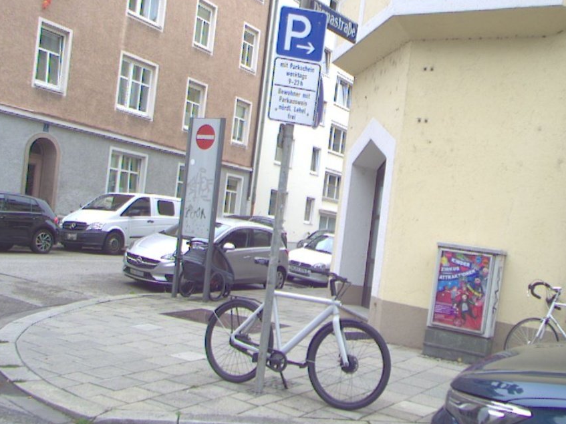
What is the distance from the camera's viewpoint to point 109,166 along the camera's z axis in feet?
81.7

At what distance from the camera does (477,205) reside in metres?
7.99

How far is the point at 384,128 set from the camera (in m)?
9.29

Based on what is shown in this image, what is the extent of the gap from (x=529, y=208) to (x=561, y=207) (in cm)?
36

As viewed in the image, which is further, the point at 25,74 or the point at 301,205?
the point at 301,205

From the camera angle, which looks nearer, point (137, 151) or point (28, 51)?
point (28, 51)

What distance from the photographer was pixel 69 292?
1105 centimetres

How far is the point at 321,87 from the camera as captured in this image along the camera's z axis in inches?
224

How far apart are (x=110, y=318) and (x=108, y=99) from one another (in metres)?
17.2

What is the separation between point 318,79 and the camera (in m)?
5.70

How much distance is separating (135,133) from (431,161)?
63.1 ft

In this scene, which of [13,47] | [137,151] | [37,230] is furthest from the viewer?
[137,151]

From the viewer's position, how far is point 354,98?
10935 millimetres

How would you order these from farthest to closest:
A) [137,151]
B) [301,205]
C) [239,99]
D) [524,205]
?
[301,205] → [239,99] → [137,151] → [524,205]

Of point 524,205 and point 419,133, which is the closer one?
point 524,205

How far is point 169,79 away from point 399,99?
64.4ft

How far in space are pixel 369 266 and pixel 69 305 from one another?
4545mm

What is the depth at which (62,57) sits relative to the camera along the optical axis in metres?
23.1

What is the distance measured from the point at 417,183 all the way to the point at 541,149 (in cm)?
157

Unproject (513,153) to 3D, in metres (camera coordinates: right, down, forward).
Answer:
(2.77, -0.66, 7.79)

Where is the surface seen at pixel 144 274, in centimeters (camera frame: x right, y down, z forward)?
(-257, 113, 1246)

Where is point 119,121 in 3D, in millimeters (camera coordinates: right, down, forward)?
(-6085, -3213, 25169)

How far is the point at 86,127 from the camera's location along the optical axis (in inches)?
932
